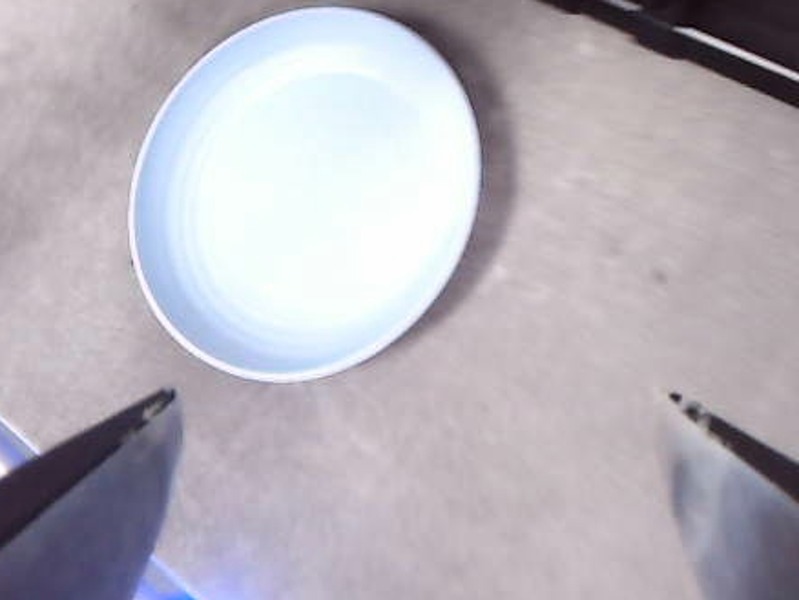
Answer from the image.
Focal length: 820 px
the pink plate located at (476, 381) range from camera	pink plate not visible
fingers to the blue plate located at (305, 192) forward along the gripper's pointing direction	30.9 cm
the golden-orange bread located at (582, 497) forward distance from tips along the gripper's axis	not in this picture
